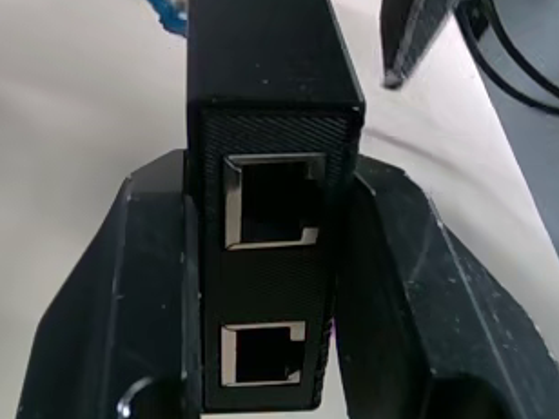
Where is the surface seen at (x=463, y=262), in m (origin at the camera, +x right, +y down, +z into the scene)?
(0.018, 0.005, 0.072)

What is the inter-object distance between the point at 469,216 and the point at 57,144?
0.653ft

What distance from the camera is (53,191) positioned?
24.3cm

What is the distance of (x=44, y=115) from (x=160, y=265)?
21.7 centimetres

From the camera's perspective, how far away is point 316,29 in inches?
3.39

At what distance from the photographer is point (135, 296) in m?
0.07

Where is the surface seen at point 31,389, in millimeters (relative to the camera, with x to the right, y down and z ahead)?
(-21, 16, 62)

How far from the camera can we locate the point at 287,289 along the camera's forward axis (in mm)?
89

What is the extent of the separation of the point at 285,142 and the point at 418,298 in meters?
0.02

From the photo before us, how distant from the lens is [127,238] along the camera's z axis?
7.3 centimetres

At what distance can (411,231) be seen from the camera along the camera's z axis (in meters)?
0.07

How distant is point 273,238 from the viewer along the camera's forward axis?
8.5 centimetres

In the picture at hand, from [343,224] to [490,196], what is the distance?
30.6cm

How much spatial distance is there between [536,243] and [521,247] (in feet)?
0.04

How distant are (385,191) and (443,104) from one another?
0.36 meters

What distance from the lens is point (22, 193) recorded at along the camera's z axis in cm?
23.6

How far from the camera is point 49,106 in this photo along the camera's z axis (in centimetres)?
27.3

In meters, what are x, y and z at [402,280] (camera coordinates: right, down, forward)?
(0.011, 0.006, 0.069)
